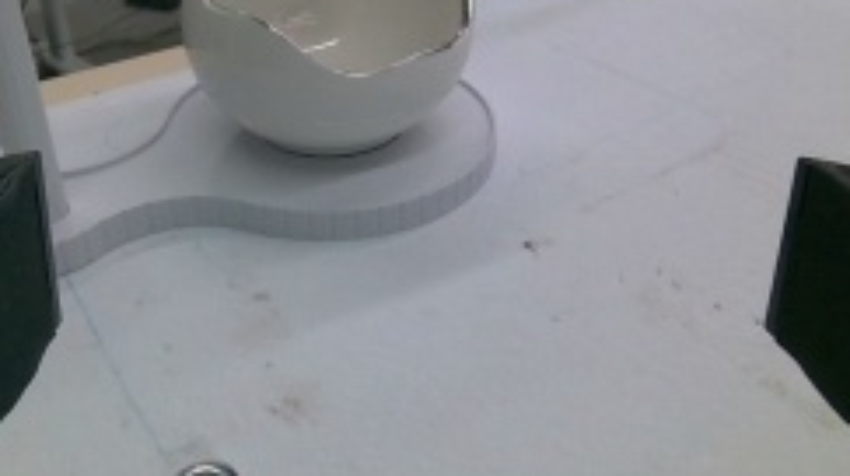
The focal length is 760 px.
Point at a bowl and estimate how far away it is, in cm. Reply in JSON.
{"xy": [327, 1], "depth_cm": 40.5}
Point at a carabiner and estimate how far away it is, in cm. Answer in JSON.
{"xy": [208, 474], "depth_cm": 22.5}
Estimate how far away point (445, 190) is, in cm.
33.7
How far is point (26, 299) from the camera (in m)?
0.086
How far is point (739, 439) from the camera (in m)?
0.237
